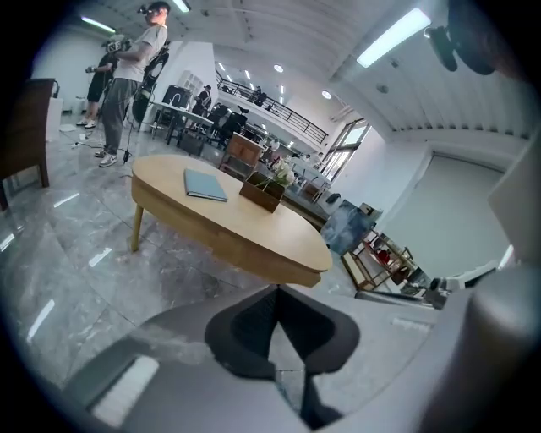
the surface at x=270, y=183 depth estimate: 637 millimetres
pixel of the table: x=228, y=224
